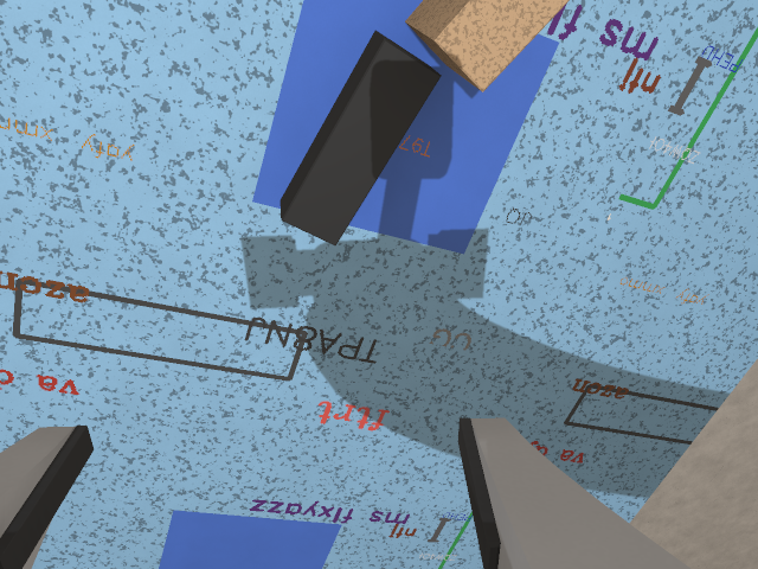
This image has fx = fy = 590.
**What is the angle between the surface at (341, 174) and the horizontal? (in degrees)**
0

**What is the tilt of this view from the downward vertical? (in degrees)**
32

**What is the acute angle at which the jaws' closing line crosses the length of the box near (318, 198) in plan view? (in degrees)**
58

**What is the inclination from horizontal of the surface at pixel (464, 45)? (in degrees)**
0

